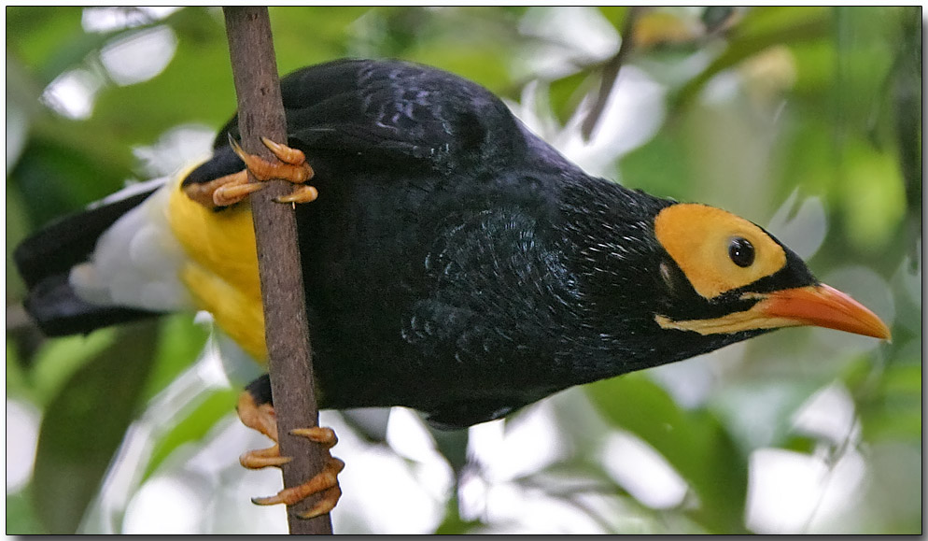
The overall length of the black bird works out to 8.7 inches.
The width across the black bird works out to 3.4 inches.
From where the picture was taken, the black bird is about 14.8 inches away.
